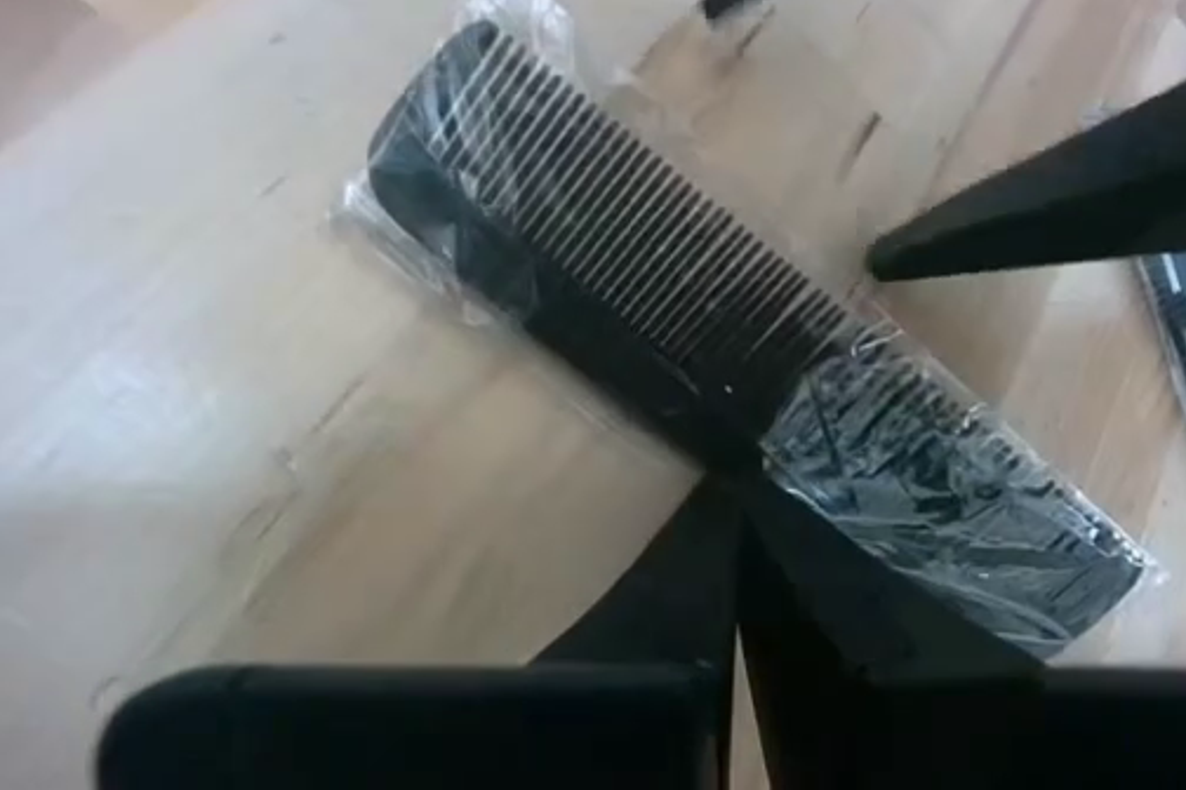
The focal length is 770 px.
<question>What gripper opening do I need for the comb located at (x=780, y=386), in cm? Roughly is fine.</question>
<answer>Around 3 cm.</answer>
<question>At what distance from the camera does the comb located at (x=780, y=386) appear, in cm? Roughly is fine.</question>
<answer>Around 10 cm.</answer>
